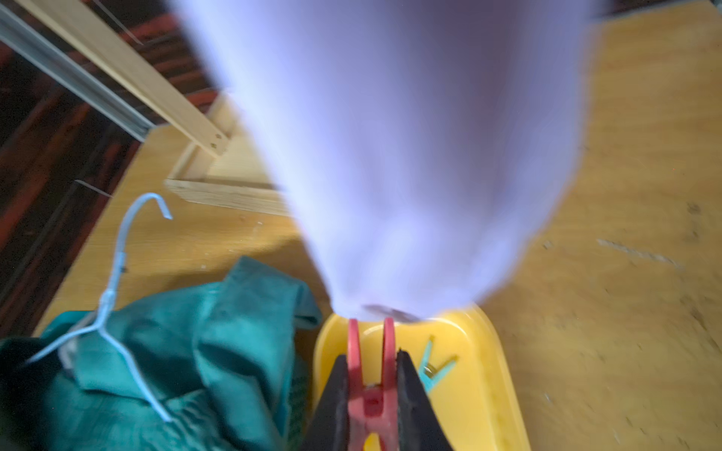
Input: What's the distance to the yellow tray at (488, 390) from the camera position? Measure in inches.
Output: Approximately 9.1 in
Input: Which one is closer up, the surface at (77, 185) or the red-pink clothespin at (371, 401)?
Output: The red-pink clothespin at (371, 401)
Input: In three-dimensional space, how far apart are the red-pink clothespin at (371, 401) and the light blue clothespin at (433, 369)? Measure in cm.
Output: Approximately 20.6 cm
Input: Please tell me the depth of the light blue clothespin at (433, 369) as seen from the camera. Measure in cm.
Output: Approximately 25.5 cm
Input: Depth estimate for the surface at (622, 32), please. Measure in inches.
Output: Approximately 14.4 in
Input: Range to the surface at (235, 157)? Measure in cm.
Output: Approximately 50.3 cm
